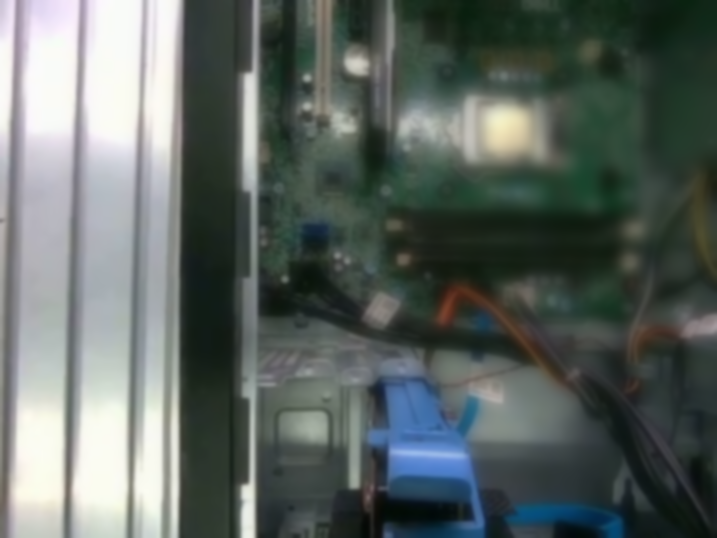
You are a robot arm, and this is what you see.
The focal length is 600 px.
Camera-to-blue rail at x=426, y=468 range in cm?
12.5 cm.
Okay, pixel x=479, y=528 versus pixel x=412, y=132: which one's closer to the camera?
Pixel x=479, y=528.
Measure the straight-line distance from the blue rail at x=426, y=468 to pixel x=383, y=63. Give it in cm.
23.9 cm.
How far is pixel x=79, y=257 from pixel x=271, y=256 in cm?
12.6 cm.
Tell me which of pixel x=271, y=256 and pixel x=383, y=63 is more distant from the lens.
Pixel x=271, y=256.
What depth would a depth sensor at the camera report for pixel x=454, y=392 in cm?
34.1 cm.
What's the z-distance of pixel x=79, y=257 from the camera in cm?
39.1 cm.
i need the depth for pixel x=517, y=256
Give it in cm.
37.4 cm.
